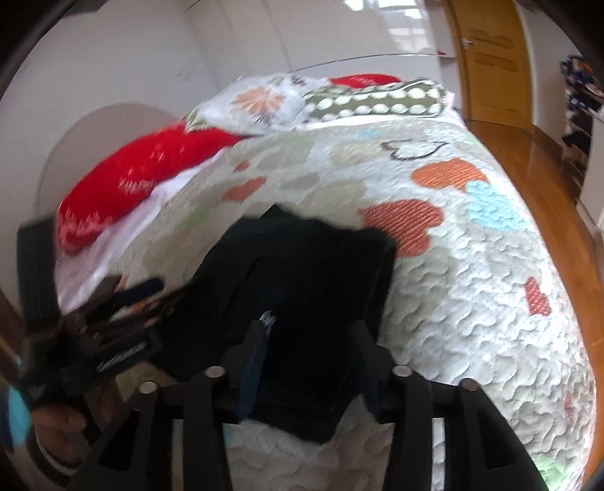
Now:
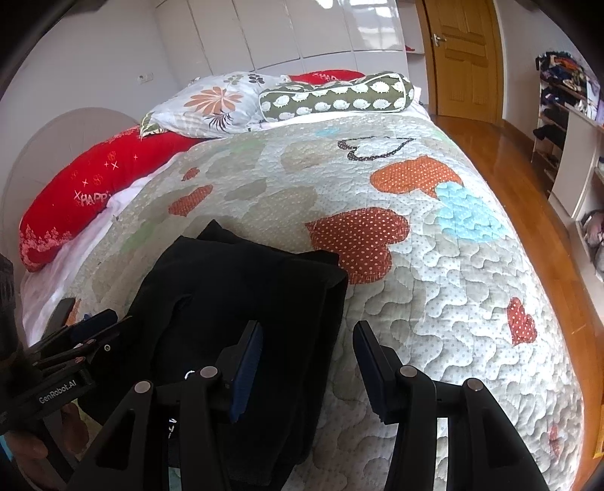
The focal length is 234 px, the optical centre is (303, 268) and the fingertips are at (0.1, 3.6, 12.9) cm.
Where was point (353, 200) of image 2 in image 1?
[397, 192]
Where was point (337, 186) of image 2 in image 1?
[383, 180]
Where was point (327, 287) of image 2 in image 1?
[383, 252]
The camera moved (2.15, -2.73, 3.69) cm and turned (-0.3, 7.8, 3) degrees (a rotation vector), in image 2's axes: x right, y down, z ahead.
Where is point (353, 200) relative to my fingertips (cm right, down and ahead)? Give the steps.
Same point in image 1: (397, 192)
Lens distortion: too large to triangulate
Depth by eye ≈ 23.4 cm
Right of the camera ≈ 5.2 cm
Down from the camera ≈ -7.1 cm
From the fingertips = (right, down, depth) - fingertips = (5.2, -7.1, 23.4) - (0.1, 3.6, 12.9) = (5.1, -10.7, 10.5) cm
Between the fingers? no
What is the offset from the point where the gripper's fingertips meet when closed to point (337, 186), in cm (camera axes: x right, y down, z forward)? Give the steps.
Same point in image 1: (383, 180)
Lens distortion: small
With the camera's turn undone = (383, 180) rotated by (0.3, -7.8, -3) degrees = (344, 179)
Shift in x = 344 - 337 = 7 px, too small to triangulate
Depth by eye ≈ 25.5 cm
Right of the camera ≈ 3.9 cm
Down from the camera ≈ -9.4 cm
From the fingertips = (right, down, depth) - fingertips = (3.9, -9.4, 25.5) - (0.1, 3.6, 12.9) = (3.8, -13.0, 12.6) cm
Between the fingers? no
